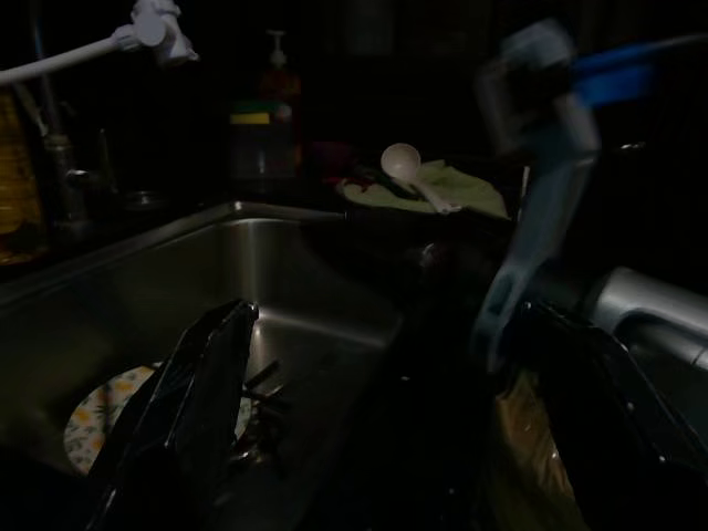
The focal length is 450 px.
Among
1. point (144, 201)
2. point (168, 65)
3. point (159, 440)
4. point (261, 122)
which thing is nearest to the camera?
point (159, 440)

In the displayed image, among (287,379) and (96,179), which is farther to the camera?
(287,379)

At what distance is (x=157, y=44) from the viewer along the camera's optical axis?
0.41 metres

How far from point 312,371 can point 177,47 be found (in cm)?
42.9

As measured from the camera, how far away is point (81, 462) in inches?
16.48

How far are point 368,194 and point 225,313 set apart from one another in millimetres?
652

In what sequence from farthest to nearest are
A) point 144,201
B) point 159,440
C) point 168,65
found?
point 144,201 > point 168,65 > point 159,440

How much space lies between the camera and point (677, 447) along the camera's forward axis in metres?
0.06

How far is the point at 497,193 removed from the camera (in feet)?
2.53

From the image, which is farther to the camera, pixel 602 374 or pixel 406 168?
pixel 406 168

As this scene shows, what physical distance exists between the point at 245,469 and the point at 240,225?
13.72 inches

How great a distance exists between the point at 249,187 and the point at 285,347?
289 millimetres

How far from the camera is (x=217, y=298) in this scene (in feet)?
2.21

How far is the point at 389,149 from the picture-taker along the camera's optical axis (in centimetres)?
81.8

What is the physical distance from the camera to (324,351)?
0.67 m

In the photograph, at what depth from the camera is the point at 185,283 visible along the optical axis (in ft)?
2.02

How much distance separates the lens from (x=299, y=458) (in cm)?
50.5

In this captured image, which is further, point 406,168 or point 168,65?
point 406,168

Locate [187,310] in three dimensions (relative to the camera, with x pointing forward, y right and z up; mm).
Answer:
(624, -237, -70)

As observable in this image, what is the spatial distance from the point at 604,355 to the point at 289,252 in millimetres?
640

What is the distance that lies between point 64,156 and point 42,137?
0.03 meters

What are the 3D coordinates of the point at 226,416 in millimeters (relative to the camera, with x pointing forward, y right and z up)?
(87, -26, -30)

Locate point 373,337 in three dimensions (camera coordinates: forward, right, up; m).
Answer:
(0.691, 0.023, -0.119)
